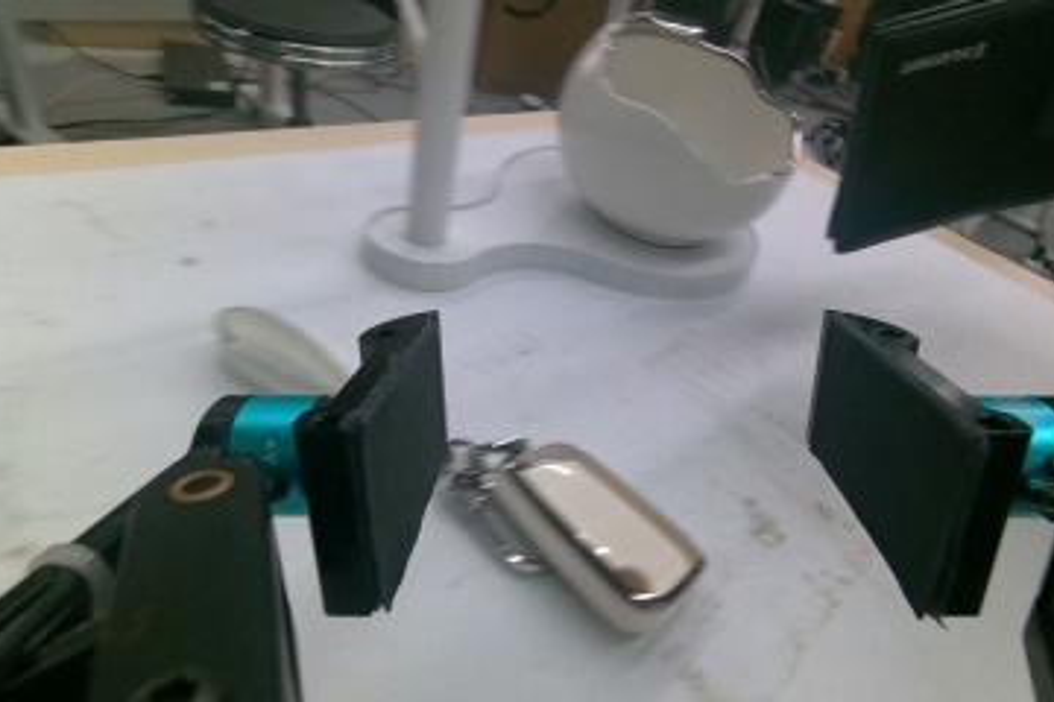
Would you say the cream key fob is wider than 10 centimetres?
no

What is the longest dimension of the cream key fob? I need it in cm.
8.5 centimetres

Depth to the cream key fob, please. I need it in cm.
18.8 centimetres

